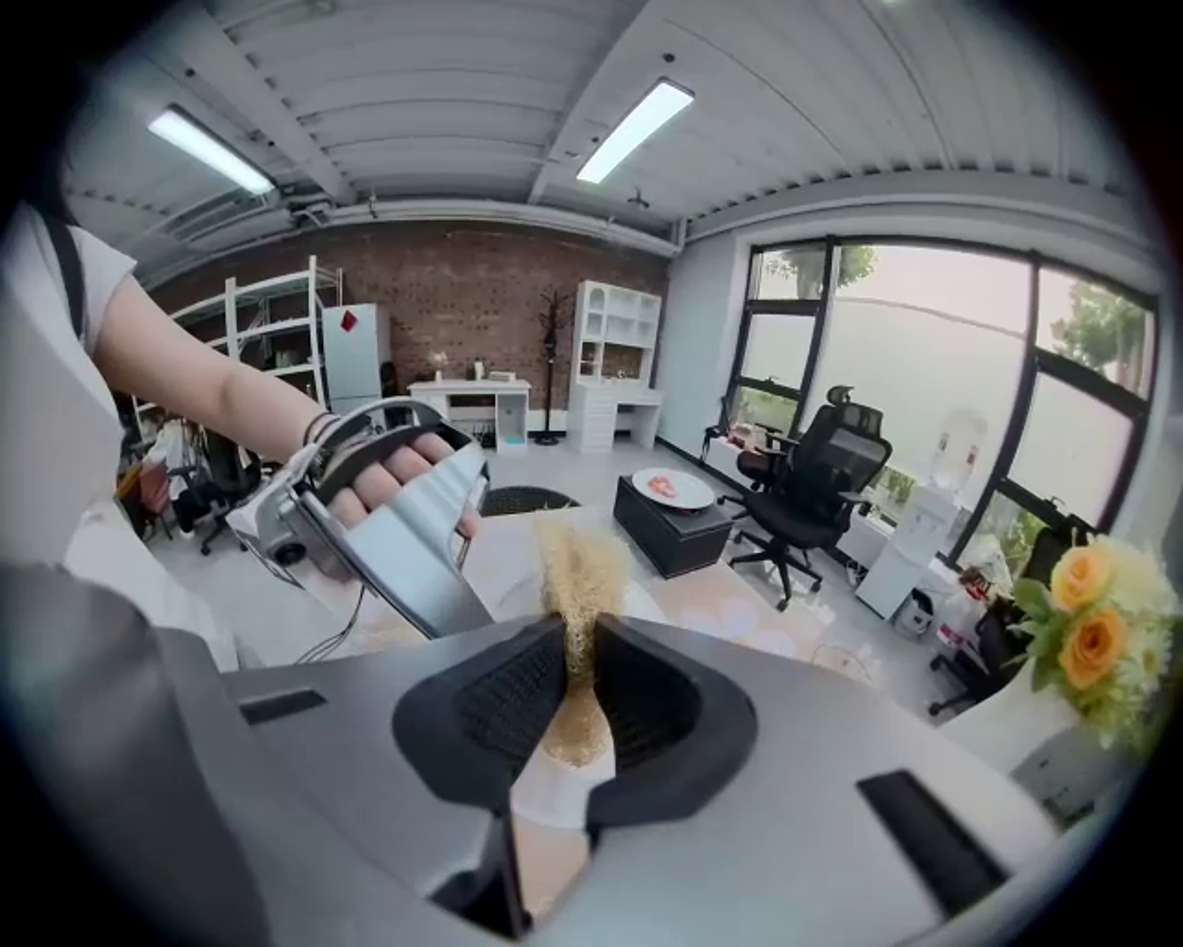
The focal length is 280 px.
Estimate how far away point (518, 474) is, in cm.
258.1
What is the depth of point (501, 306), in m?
2.713
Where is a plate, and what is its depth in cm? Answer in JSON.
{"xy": [688, 491], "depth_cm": 50.3}
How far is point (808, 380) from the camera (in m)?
2.030
